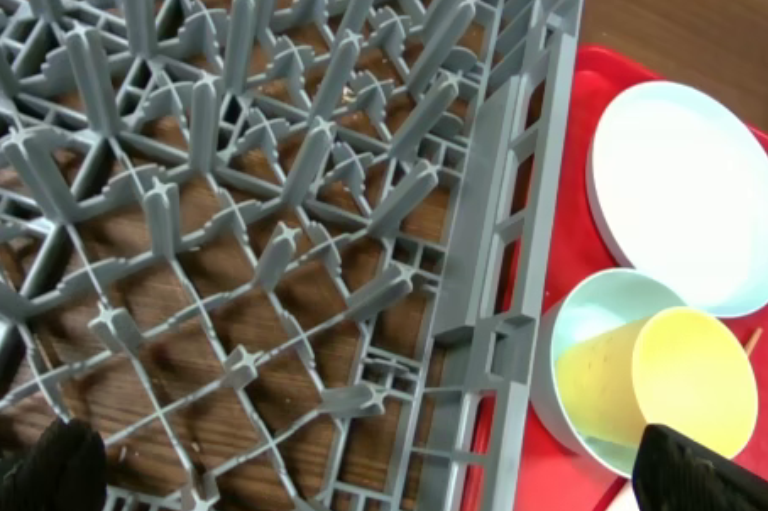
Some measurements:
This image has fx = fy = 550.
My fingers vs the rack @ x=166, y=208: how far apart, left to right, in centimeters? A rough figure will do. 8 to the left
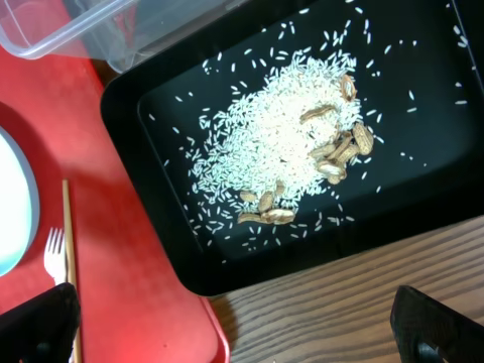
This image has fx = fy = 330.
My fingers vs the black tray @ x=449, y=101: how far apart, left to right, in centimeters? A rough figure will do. 15 to the right
